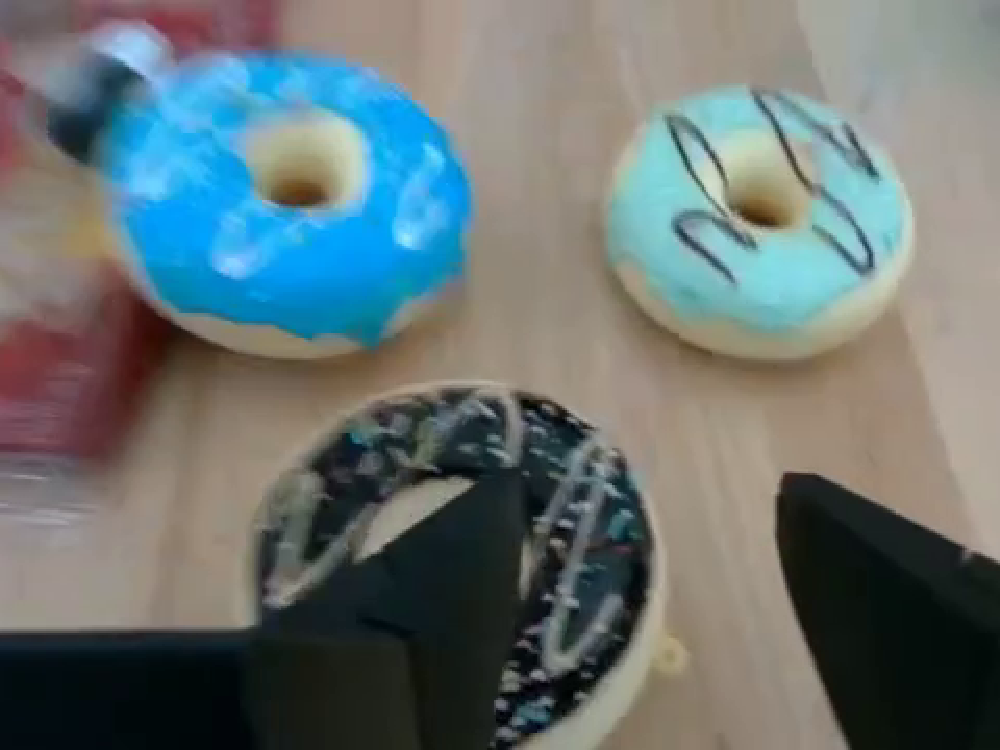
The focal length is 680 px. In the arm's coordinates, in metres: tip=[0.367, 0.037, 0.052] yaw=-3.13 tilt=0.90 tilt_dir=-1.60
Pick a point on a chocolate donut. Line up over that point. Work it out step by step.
Chocolate donut: at (592, 546)
Where the gripper would land: (633, 536)
Error right in the image ~ -0.008 m
Error up in the image ~ -0.001 m
Image right, in the arm's axes = (cos(yaw), sin(yaw)) = (cos(-3.13), sin(-3.13)) = (-1.000, -0.012)
Image up, in the arm's axes = (-sin(yaw), cos(yaw)) = (0.012, -1.000)
Move = error right * image right + error up * image up = -0.008 * (-1.000, -0.012) + (-0.001) * (0.012, -1.000) = (0.008, 0.001) m
New position = tip + move = (0.367, 0.037) + (0.008, 0.001) = (0.375, 0.038) m
Distance to move = sqrt(0.008**2 + 0.001**2) = 0.008 m
Lined up before the move (within 0.02 m)? 0.008 < 0.02, so yes
